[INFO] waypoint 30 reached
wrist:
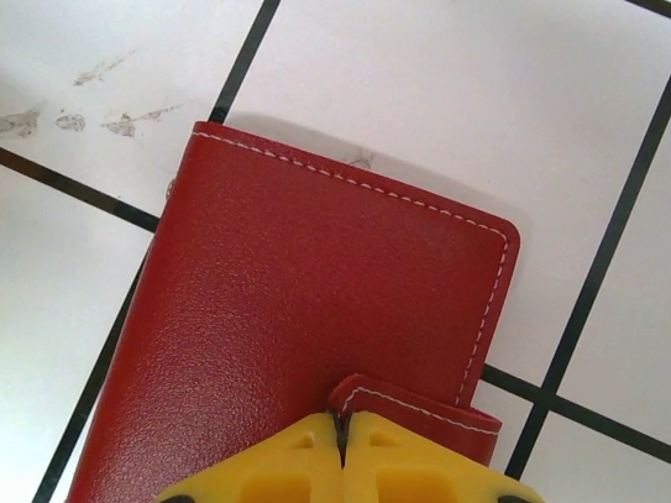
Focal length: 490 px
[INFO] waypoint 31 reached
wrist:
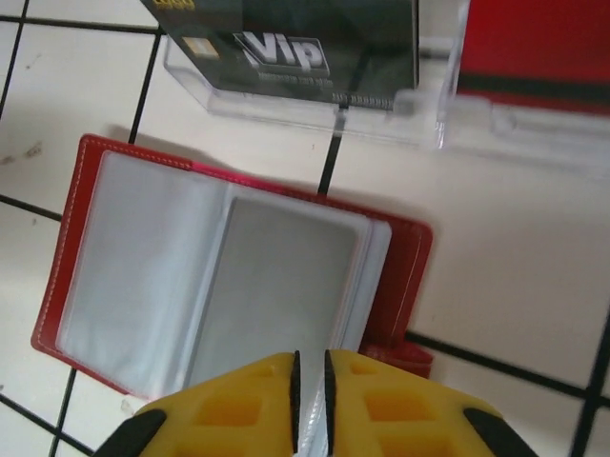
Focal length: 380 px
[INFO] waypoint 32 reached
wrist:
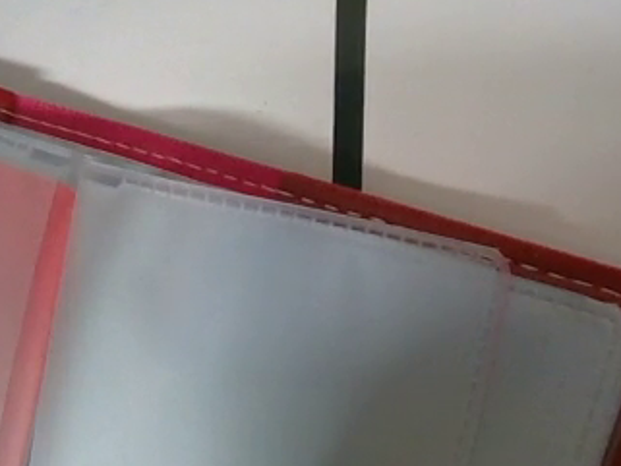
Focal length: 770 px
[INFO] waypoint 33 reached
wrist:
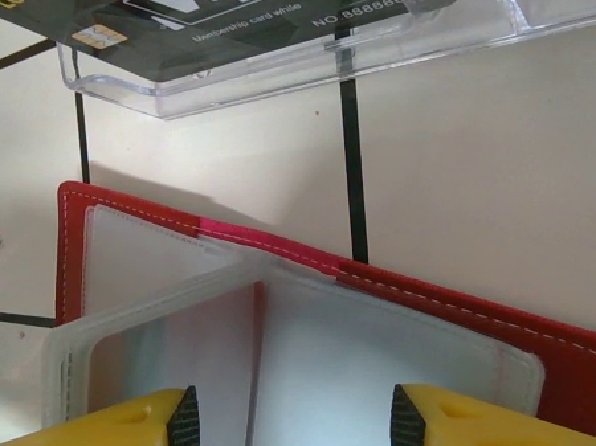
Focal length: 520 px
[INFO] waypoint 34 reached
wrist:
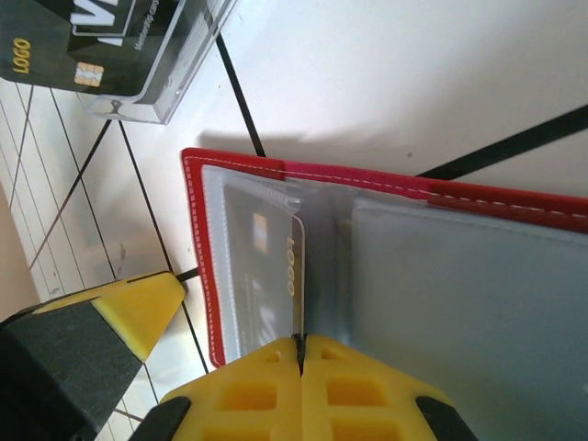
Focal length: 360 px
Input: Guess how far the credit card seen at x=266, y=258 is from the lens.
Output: 12 cm
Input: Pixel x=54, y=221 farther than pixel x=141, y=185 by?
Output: 17 cm
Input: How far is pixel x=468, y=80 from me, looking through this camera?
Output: 7 cm
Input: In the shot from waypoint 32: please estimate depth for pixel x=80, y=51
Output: 11 cm
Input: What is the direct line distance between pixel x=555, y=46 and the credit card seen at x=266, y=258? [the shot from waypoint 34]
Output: 9 cm
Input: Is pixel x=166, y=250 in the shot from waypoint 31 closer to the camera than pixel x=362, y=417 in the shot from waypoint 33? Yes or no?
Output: no
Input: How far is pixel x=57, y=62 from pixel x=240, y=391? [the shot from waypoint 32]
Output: 6 cm
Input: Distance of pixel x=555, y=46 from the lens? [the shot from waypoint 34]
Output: 6 cm
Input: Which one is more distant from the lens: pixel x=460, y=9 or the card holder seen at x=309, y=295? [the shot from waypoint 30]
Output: pixel x=460, y=9
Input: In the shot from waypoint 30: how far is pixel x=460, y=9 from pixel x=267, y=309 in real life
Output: 9 cm
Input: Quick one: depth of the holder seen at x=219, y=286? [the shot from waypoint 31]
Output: 14 cm
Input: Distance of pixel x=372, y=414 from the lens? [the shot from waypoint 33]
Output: 12 cm
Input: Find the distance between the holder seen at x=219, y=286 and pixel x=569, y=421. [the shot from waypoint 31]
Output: 12 cm
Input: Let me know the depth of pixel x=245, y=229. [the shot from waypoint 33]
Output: 13 cm
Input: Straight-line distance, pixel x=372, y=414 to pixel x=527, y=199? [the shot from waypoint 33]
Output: 6 cm
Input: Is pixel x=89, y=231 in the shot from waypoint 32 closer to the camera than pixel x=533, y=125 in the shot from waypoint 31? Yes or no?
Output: yes
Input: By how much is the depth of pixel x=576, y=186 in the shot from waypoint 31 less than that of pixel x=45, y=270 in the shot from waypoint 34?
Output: 35 cm
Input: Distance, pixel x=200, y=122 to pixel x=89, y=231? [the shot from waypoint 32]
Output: 2 cm
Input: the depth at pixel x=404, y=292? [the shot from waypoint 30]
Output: 10 cm
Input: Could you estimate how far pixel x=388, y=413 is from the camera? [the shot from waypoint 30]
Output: 10 cm
